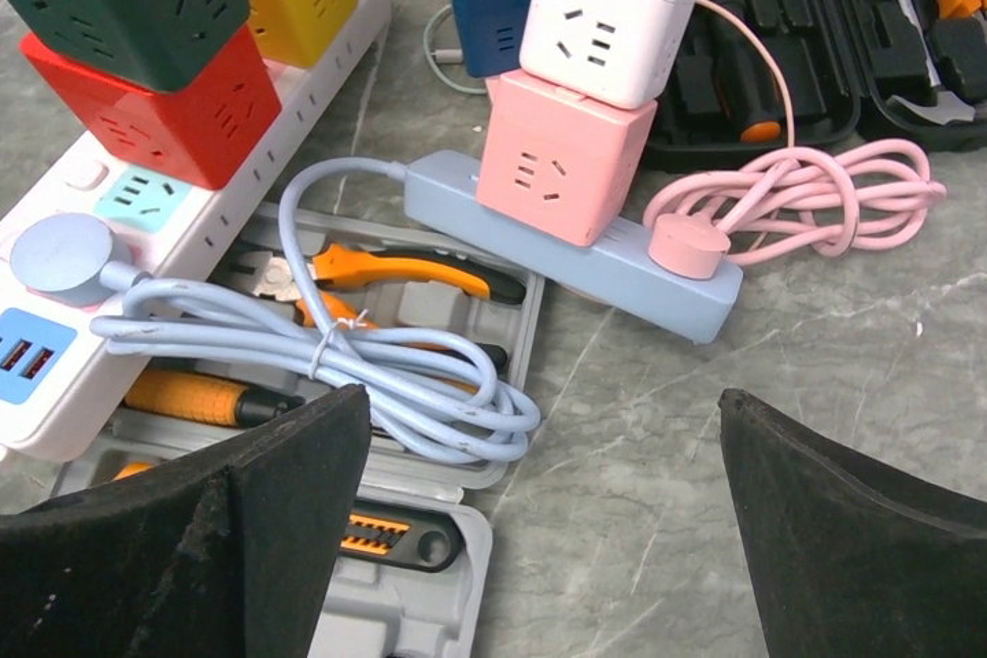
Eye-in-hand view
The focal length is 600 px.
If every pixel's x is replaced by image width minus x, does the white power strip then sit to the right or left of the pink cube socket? Right
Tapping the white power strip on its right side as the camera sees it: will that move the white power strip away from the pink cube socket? Yes
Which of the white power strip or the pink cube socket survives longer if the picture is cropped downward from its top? The white power strip
